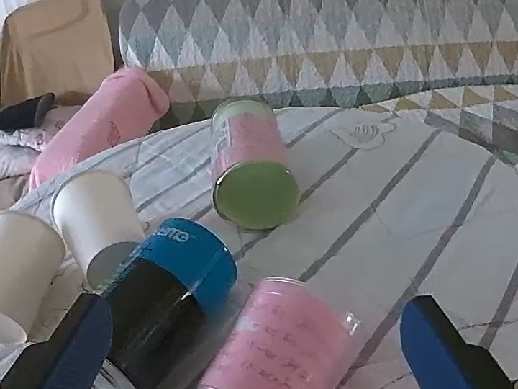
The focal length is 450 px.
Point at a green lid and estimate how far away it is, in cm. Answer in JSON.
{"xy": [258, 196], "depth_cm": 33.4}
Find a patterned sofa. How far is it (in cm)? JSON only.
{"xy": [356, 53], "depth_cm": 129.3}
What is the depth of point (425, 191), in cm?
34.8
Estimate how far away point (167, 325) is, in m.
0.23
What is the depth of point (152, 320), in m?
0.23
